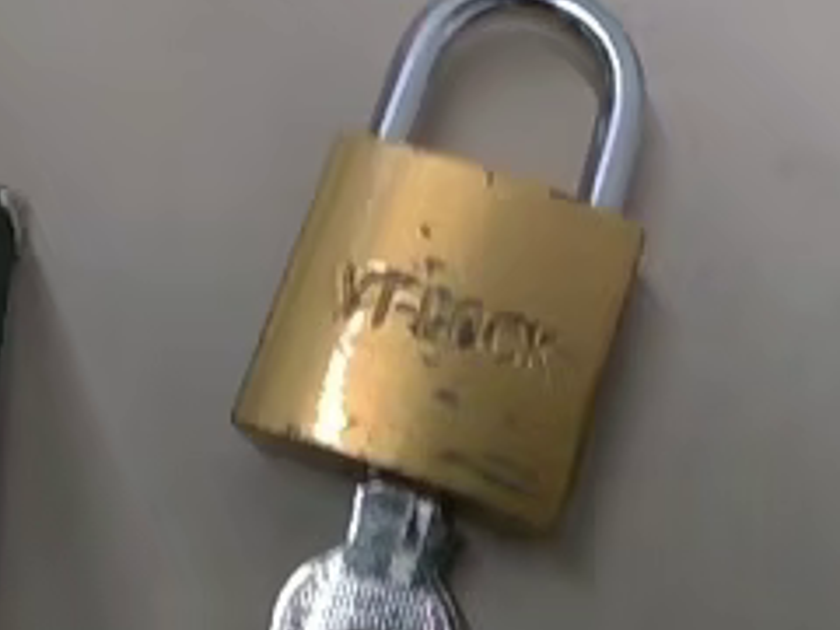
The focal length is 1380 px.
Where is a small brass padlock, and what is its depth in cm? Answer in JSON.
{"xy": [453, 295], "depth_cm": 9.4}
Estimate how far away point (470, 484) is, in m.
0.09
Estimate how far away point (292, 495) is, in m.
0.10
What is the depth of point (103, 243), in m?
0.10
